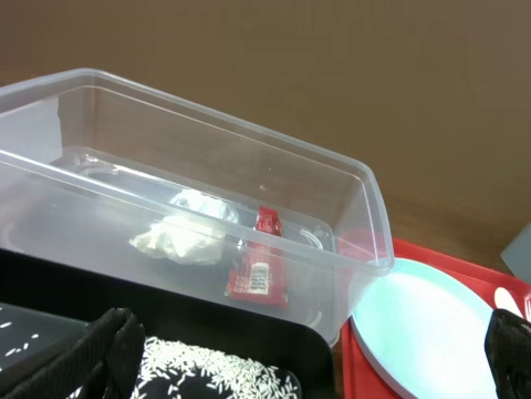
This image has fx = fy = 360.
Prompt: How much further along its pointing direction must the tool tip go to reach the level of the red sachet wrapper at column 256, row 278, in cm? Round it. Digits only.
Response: 14

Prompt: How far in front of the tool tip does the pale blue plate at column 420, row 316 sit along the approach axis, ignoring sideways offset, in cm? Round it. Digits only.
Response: 21

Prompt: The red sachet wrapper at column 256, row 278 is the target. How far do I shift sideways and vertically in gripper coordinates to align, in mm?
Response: left: 42, down: 91

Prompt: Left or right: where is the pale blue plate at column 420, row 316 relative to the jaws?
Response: right

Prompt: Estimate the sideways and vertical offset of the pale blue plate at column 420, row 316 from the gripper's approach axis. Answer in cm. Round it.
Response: right: 11, down: 20

